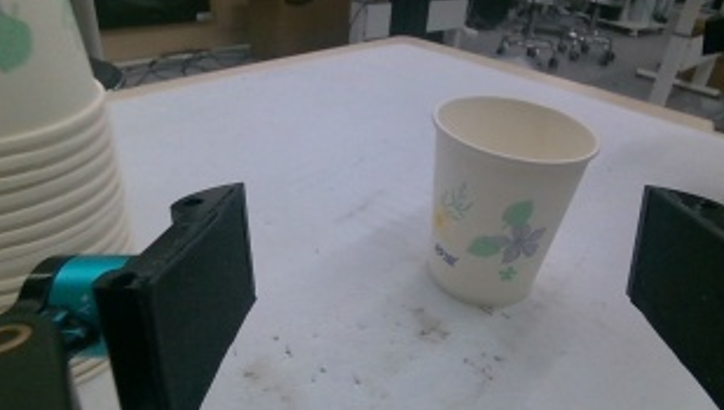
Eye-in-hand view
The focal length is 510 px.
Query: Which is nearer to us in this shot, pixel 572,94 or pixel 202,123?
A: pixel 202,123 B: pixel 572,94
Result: A: pixel 202,123
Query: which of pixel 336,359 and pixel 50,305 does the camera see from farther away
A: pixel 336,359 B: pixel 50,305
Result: A: pixel 336,359
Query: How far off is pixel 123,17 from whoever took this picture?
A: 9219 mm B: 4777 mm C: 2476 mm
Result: C: 2476 mm
